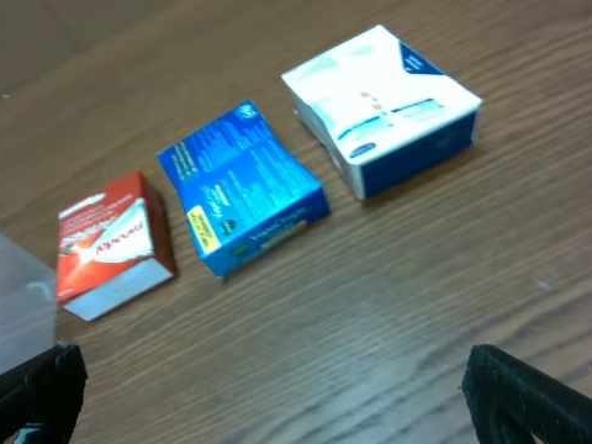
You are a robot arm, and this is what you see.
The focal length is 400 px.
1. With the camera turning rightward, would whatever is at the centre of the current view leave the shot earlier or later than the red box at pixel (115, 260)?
later
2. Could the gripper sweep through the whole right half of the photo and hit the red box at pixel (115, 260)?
no
